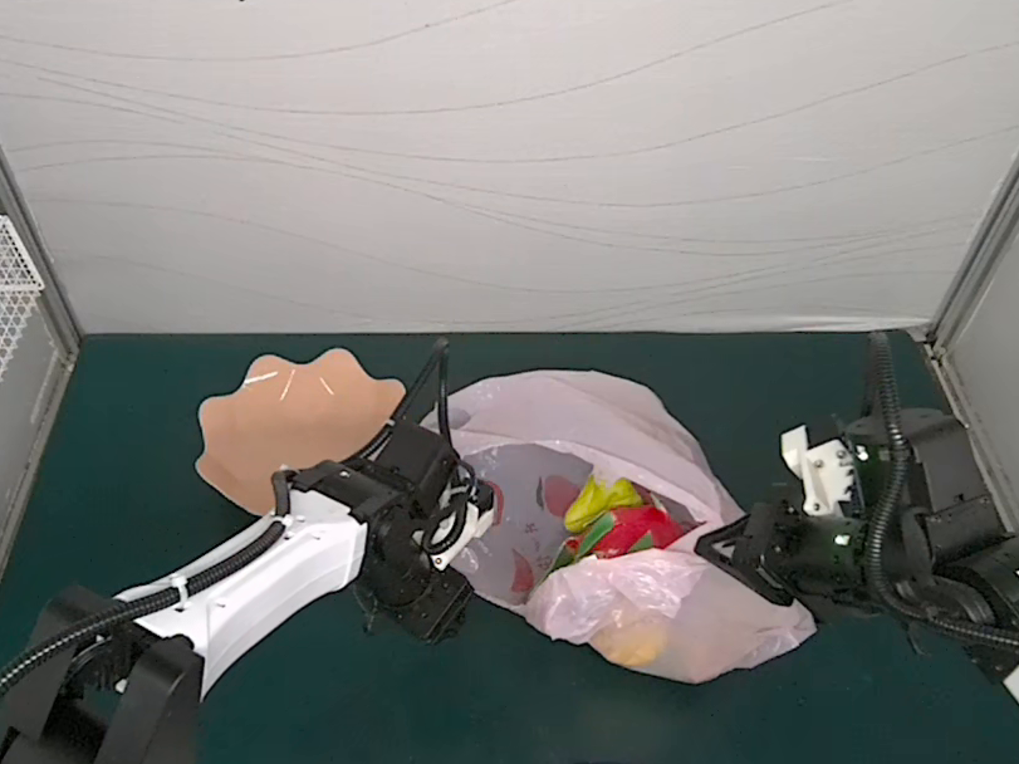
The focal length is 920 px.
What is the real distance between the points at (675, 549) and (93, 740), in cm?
45.8
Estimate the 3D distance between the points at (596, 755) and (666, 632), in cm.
15.1
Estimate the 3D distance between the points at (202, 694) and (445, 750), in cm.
46.7
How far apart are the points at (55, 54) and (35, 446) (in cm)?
48.2
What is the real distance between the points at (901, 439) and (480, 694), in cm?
51.5
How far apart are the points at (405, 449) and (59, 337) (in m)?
0.72
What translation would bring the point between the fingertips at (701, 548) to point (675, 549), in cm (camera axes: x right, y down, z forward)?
-1.9, 0.2, 1.0
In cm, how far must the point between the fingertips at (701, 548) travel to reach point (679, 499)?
4.5
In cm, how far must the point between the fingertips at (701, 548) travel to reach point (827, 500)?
11.0
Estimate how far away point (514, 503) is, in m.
1.02
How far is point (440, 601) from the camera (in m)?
0.80
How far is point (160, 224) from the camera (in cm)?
113.1
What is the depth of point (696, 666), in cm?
87.6
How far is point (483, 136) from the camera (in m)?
1.04
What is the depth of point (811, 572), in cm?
63.4
